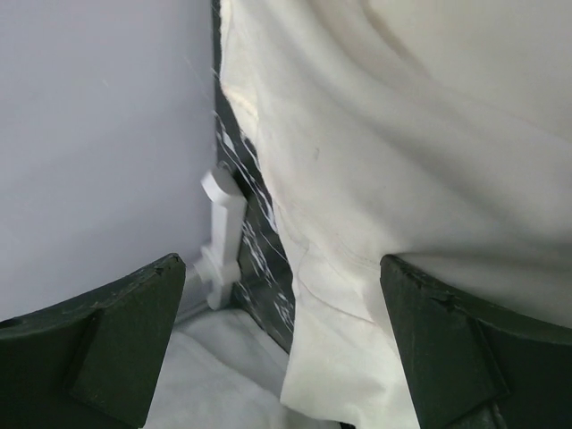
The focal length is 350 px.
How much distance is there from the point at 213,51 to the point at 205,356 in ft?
1.101

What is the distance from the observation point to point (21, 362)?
5.7 cm

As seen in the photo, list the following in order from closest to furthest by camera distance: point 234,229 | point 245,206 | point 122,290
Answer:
point 122,290
point 245,206
point 234,229

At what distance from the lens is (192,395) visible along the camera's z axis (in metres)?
0.358

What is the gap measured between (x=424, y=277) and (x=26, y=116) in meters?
0.236

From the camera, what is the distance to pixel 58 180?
0.833 feet

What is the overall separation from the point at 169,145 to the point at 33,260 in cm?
15.6

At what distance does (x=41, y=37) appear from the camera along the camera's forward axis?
0.594ft

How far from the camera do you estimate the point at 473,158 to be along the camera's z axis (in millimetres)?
103

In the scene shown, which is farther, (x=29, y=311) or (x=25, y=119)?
(x=29, y=311)

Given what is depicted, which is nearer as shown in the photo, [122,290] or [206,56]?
[122,290]

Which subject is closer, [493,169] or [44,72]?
[493,169]

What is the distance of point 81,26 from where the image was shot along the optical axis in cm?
18.7

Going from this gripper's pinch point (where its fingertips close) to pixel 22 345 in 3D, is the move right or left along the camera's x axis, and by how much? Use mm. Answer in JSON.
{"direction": "left", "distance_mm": 42}

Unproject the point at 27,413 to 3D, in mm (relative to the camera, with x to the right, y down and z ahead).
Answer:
(-47, 35, 62)

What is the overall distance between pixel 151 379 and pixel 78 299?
40 mm

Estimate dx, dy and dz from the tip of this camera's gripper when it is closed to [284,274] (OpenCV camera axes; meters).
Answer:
(0.000, 0.027, 0.137)

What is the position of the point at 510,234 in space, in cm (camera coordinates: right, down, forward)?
(6.8, 0.5, 10.5)

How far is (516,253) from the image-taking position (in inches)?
4.17

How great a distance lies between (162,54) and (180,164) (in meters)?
0.107

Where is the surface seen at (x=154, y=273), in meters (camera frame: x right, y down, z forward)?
(-0.044, 0.019, 0.115)

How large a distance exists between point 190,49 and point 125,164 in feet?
0.350

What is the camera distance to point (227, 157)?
300mm

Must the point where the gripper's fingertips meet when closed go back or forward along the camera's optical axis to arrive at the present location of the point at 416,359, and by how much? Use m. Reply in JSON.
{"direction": "back", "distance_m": 0.037}

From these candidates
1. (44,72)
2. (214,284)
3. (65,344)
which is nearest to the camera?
(65,344)

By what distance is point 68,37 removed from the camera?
188 millimetres

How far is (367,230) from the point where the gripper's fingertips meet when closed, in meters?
0.038
